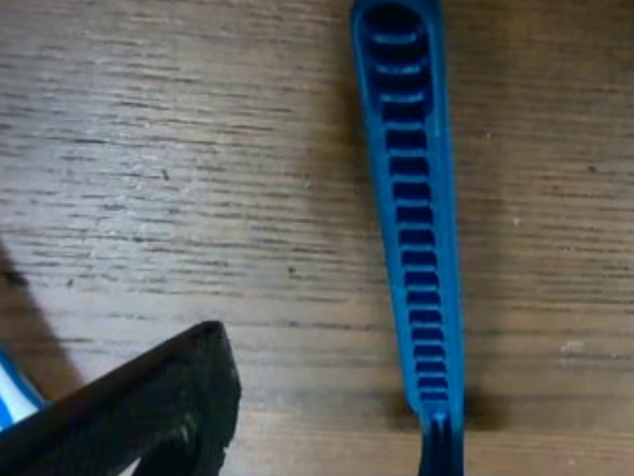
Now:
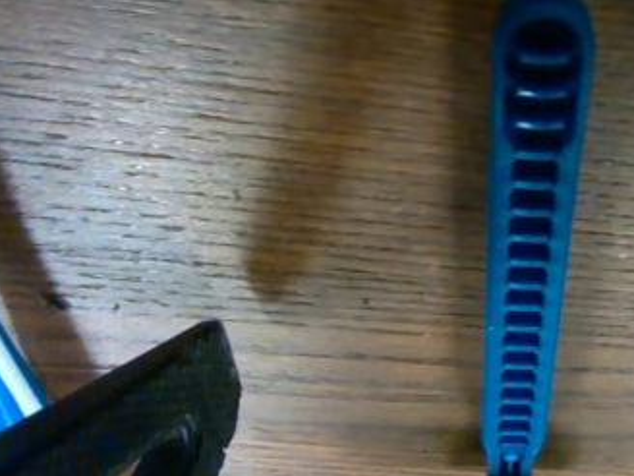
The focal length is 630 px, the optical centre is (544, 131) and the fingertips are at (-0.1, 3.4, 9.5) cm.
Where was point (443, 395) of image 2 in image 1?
[376, 360]
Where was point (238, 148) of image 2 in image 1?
[161, 131]
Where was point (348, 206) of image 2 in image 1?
[264, 181]
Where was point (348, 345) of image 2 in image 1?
[282, 313]
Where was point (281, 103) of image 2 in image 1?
[192, 90]
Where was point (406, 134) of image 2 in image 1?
[307, 114]
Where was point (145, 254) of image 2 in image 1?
[91, 232]
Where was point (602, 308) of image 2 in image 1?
[506, 272]
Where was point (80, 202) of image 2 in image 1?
[27, 185]
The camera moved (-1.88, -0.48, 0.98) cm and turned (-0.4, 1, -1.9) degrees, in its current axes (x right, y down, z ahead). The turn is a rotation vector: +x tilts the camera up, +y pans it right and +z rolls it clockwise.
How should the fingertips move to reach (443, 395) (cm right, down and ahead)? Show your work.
Same point in image 1: (376, 360)
Lens distortion: small
Corrected for the turn = (376, 360) rotated by (0.4, -1, 1.9) degrees = (357, 350)
Disparity in x = 357 - 443 = -86 px
Pixels from centre = 357 - 544 = -187 px
Depth = (focal length * move right - pixels from centre * move ahead) / disparity = (630 * (-1.88) - (-187) * 0.98) / (-86) = (-1184.4 - (-183.26)) / (-86) = -1001.14 / (-86) = 11.6 cm
Right of the camera = (x - centre x) * depth / focal length = (443 - 544) * 11.6 / 630 = -1.9 cm
Down from the camera = (y - centre y) * depth / focal length = (395 - 131) * 11.6 / 630 = 4.9 cm
Offset = (right, down, depth) - fingertips = (-1.9, 4.9, 11.6) - (-0.1, 3.4, 9.5) = (-1.8, 1.5, 2.1) cm
Between the fingers? no
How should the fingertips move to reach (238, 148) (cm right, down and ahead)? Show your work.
Same point in image 1: (161, 131)
Lens distortion: small
Corrected for the turn = (161, 131) rotated by (0.4, -1, 1.9) degrees = (146, 114)
Disparity in x = 146 - 238 = -92 px
Pixels from centre = 146 - 544 = -398 px
Depth = (focal length * move right - pixels from centre * move ahead) / disparity = (630 * (-1.88) - (-398) * 0.98) / (-92) = (-1184.4 - (-390.04)) / (-92) = -794.36 / (-92) = 8.6 cm
Right of the camera = (x - centre x) * depth / focal length = (238 - 544) * 8.6 / 630 = -4.2 cm
Down from the camera = (y - centre y) * depth / focal length = (148 - 131) * 8.6 / 630 = 0.2 cm
Offset = (right, down, depth) - fingertips = (-4.2, 0.2, 8.6) - (-0.1, 3.4, 9.5) = (-4.1, -3.2, -0.9) cm
Between the fingers? no
